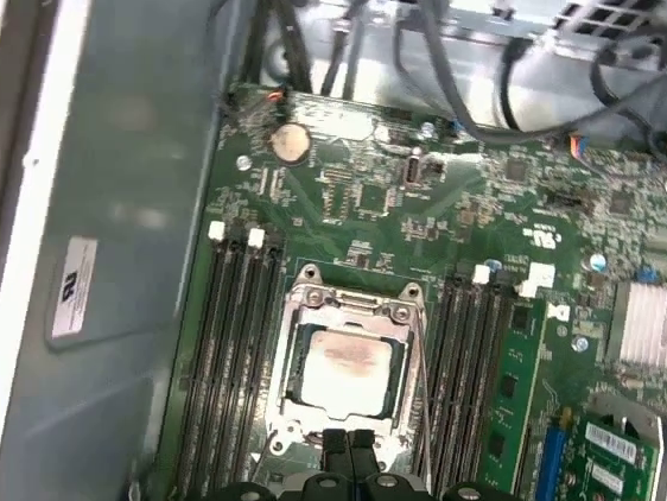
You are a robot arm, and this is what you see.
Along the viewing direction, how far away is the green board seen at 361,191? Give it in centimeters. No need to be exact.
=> 26 cm
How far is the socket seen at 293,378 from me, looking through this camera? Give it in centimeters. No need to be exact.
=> 24 cm
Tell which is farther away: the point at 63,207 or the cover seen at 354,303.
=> the cover seen at 354,303
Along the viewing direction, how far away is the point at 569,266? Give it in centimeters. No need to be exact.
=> 25 cm
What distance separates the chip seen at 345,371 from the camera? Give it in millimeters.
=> 241 mm
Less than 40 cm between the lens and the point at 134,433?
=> yes
